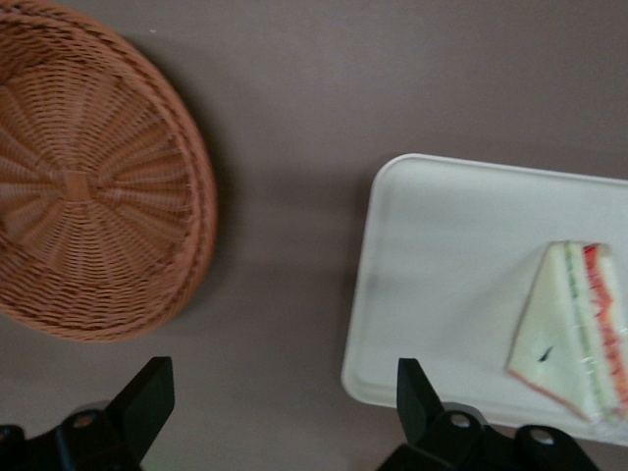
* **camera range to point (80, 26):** 0.27 m
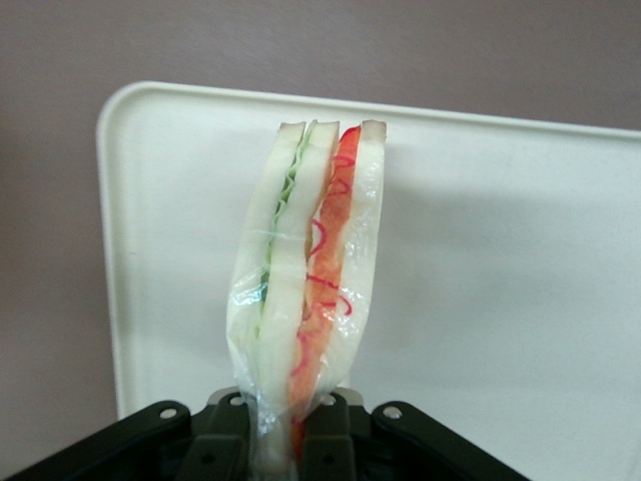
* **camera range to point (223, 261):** 0.25 m
